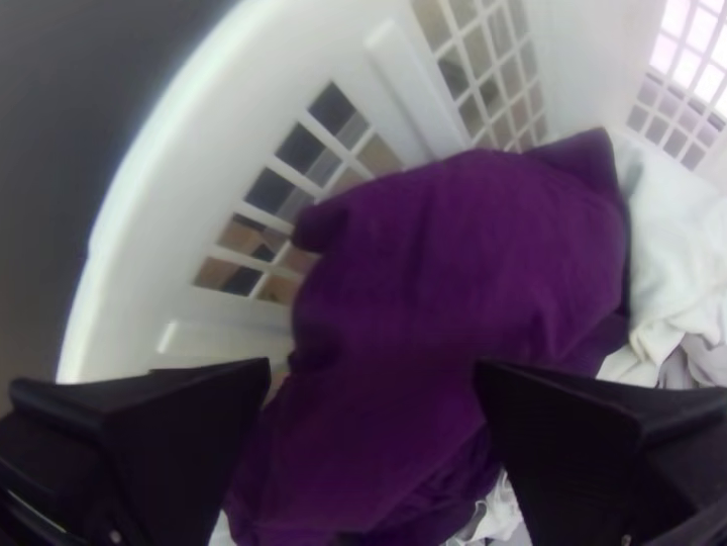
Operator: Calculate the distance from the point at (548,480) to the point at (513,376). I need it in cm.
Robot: The distance is about 2.9cm.
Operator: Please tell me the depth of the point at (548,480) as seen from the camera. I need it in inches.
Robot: It's roughly 2.4in from the lens.
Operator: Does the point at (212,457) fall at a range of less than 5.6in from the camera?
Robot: yes
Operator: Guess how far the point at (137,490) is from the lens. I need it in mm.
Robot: The point at (137,490) sits about 45mm away.
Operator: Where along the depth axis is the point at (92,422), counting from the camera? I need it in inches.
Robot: 1.5in or so.
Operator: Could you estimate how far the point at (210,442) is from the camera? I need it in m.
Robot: Estimated at 0.071m.
